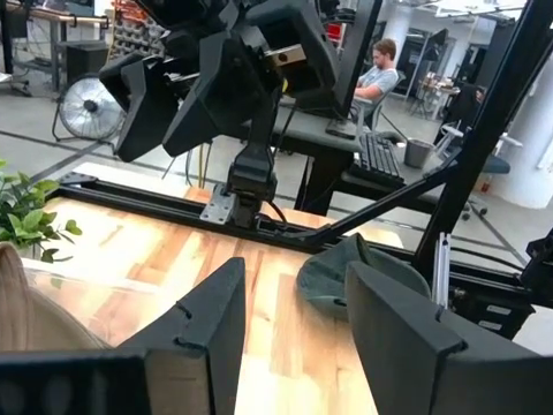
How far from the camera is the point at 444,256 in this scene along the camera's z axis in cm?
66.1

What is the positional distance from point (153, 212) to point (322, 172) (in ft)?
1.568

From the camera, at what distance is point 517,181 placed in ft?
12.144

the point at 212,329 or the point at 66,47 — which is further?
the point at 66,47

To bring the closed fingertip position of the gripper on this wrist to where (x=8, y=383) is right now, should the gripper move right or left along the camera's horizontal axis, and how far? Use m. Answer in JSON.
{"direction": "left", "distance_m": 0.033}

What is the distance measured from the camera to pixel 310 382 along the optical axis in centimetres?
45.3

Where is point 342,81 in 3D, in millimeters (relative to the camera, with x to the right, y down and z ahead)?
(179, -341, 1015)

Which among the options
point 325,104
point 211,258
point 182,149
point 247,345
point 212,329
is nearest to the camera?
point 212,329

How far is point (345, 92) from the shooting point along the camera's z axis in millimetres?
994

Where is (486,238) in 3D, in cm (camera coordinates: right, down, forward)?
(167.5, 24.4, 299.4)

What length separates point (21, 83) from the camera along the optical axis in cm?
368.5

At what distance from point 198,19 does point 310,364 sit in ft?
1.348

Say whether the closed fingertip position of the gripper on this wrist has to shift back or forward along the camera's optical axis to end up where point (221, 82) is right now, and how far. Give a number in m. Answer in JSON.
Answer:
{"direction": "forward", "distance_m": 0.120}

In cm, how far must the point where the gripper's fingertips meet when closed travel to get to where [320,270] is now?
53.8

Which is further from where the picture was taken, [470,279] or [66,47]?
[66,47]

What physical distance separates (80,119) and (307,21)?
10.714 ft

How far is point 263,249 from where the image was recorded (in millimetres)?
699

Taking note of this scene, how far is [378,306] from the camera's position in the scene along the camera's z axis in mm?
82

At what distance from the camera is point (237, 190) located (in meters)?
0.690

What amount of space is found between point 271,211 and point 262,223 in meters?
0.089

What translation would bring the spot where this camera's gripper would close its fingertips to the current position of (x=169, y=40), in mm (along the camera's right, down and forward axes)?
(-83, -138, 153)

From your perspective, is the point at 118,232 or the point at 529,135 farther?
the point at 529,135

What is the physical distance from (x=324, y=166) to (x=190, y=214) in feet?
1.380

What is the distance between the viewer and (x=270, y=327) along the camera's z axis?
521mm

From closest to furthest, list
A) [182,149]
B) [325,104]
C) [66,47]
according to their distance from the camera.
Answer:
[182,149]
[325,104]
[66,47]

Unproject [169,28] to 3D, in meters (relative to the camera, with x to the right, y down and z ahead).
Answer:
(-0.074, -0.125, 0.258)

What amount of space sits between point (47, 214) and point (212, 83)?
0.405 m
